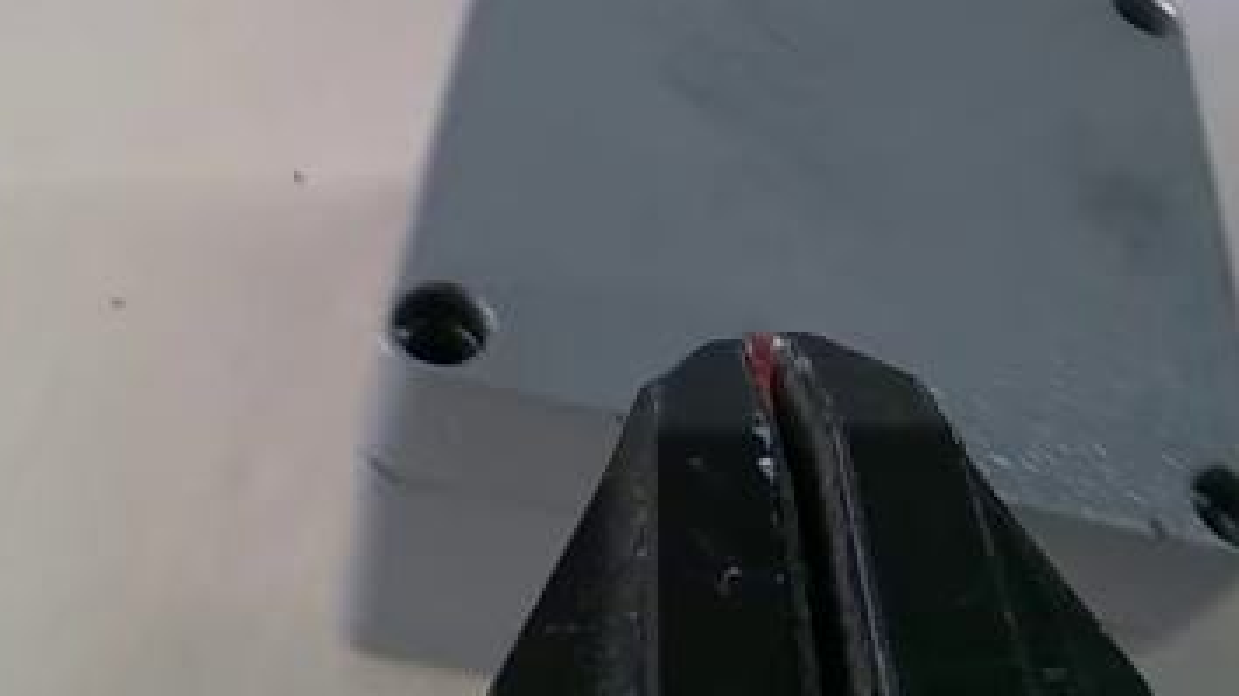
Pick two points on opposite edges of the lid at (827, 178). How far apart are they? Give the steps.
Real size ≈ 7.6 cm
Opposite edges: (451, 88), (1230, 275)
Size in the image = √((1230 − 451)² + (275 − 88)²) = 801 px
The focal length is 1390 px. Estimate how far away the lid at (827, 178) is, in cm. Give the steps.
Distance = focal length × real size ÷ size in the image = 1390 × 7.6 ÷ 801 = 13.2 cm
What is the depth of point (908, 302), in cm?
11.9
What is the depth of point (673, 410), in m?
0.084
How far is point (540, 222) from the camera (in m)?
0.116
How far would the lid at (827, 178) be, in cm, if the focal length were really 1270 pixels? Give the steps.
Distance = focal length × real size ÷ size in the image = 1270 × 7.6 ÷ 801 = 12.0 cm
